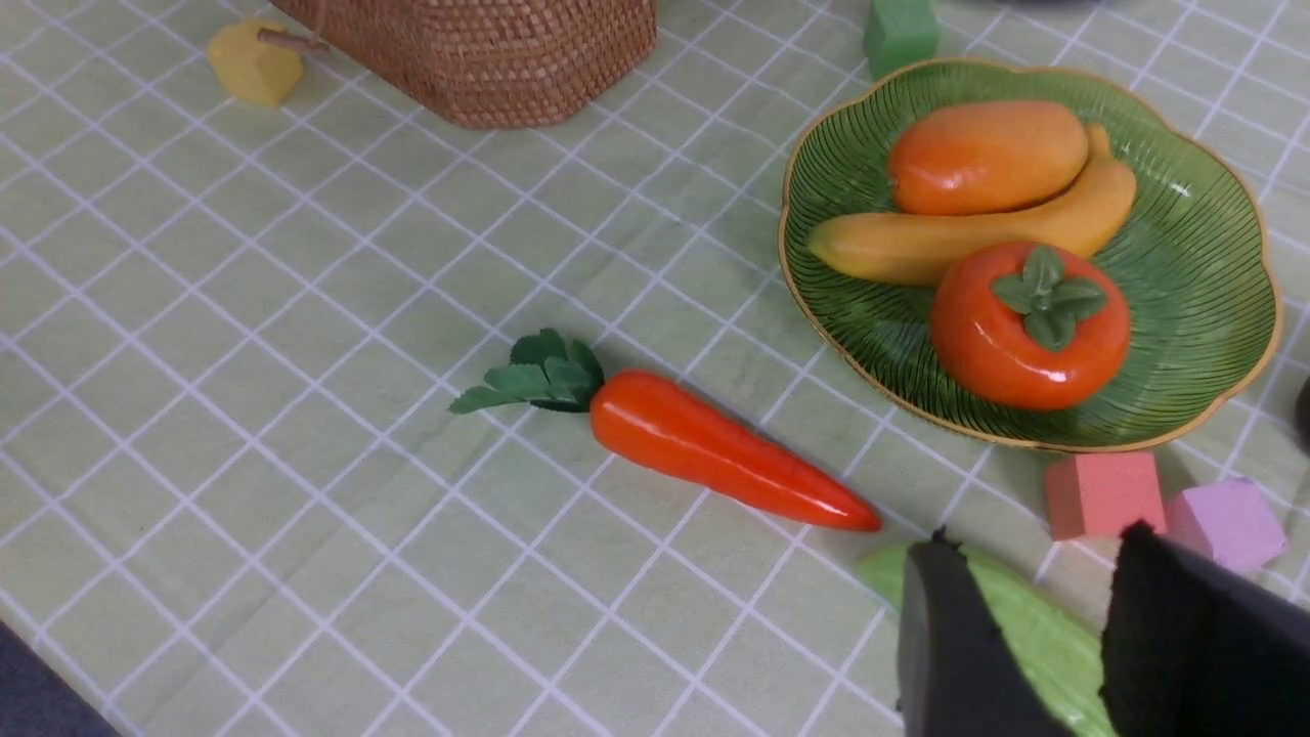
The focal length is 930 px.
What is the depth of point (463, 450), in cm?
45.4
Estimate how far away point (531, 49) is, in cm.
50.6
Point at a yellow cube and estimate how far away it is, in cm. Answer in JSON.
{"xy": [257, 68], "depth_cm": 54.4}
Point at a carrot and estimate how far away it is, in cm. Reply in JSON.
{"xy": [657, 426], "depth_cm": 42.3}
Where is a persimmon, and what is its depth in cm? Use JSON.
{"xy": [1030, 326], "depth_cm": 40.0}
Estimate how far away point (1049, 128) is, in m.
0.442
